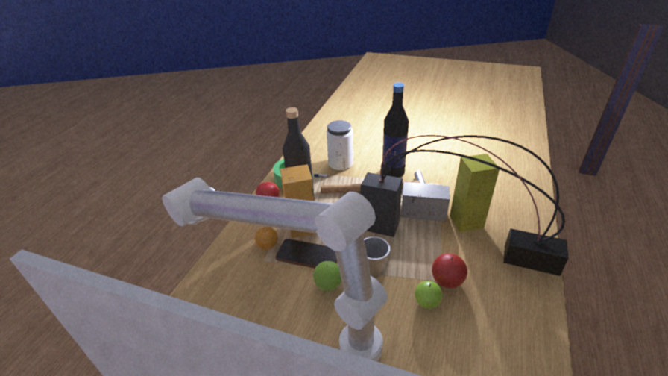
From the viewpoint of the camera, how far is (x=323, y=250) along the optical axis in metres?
1.038

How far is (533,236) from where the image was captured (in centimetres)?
96.7

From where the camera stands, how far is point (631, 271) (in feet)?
6.246

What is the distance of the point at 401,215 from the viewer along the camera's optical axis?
113.1cm

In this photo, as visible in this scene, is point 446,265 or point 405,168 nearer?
point 446,265

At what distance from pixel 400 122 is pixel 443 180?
9.71 inches

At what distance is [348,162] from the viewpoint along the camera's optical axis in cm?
131.3

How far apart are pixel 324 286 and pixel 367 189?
262 millimetres

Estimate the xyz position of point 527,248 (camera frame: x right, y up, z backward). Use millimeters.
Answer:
(454, -141, -938)

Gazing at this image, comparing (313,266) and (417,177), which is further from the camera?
(417,177)

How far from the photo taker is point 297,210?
25.47 inches

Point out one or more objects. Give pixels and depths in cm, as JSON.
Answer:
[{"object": "jar", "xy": [339, 145], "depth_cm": 126.1}, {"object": "phone", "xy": [304, 253], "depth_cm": 103.3}, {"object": "box", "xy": [425, 201], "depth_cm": 108.5}, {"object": "bottle", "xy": [395, 133], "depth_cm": 118.1}]

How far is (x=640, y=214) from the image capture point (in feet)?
7.232

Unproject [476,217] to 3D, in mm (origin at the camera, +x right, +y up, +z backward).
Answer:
(376, -78, -1056)

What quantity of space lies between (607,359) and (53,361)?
7.365ft

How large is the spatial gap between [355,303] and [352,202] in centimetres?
18.9

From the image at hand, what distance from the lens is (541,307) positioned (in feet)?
2.913

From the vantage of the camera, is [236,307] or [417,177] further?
[417,177]
